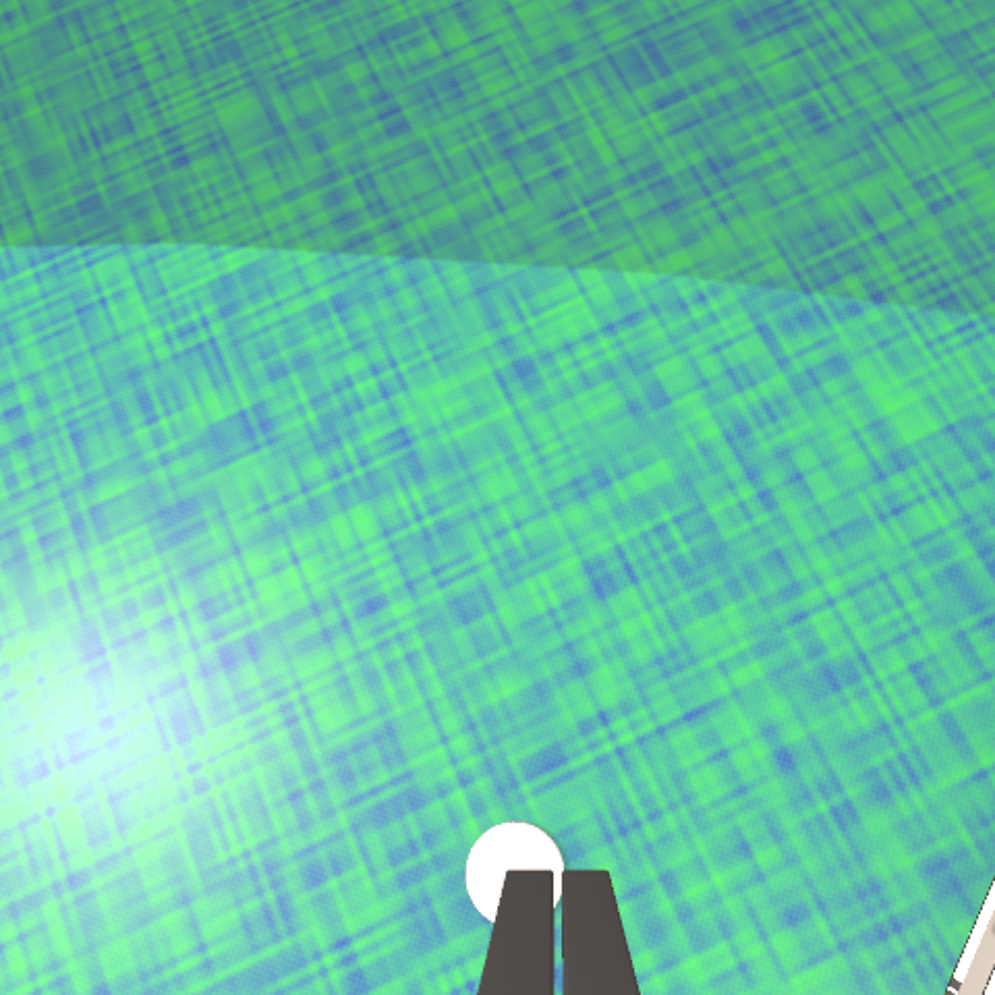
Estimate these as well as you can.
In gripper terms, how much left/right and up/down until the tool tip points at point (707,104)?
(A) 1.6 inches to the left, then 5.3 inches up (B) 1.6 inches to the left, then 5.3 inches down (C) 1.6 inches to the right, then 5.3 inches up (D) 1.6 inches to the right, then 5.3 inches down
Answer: (C) 1.6 inches to the right, then 5.3 inches up
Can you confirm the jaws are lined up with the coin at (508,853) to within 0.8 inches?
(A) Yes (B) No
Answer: (B) No
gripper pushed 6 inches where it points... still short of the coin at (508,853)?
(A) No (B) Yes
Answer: (A) No
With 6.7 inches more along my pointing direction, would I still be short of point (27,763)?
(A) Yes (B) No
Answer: (B) No
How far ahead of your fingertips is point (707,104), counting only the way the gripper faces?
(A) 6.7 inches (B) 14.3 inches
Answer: (A) 6.7 inches
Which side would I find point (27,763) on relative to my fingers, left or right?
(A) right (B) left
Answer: (B) left
